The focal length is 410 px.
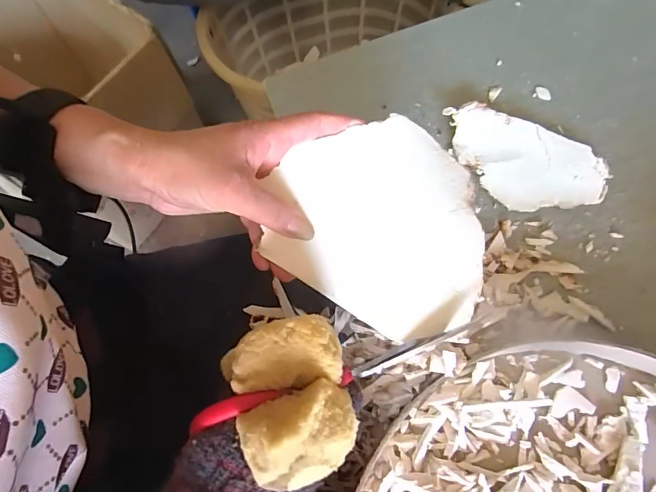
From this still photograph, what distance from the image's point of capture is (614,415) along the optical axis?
0.951 ft

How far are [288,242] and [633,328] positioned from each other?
0.28m

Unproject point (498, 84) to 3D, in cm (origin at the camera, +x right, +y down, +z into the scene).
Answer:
(17.8, -16.8, 42.8)

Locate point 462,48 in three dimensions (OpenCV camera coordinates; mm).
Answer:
(147, -217, 451)

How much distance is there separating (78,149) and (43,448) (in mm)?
156

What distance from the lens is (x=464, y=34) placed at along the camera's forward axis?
0.46 metres

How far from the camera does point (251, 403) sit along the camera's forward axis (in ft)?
0.69

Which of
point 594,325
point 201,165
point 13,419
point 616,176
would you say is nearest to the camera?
point 13,419

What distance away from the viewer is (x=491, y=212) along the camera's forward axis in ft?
1.23

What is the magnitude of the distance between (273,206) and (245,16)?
3.172 ft

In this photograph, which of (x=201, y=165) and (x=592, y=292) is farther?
(x=592, y=292)

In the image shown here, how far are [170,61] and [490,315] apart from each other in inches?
30.01

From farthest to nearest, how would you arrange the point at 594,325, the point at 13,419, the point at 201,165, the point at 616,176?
the point at 616,176
the point at 594,325
the point at 201,165
the point at 13,419

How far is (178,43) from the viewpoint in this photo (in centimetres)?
115.1

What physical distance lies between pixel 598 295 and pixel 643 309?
3.2 centimetres

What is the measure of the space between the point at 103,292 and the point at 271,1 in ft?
3.27

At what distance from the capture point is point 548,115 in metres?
0.41

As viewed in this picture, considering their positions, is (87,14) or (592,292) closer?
(592,292)

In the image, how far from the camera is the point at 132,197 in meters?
0.26

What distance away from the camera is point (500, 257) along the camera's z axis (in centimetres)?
34.3

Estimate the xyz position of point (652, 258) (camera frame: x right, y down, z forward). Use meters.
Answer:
(0.271, 0.011, 0.343)

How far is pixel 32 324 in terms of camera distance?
168 millimetres

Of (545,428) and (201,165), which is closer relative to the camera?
(201,165)
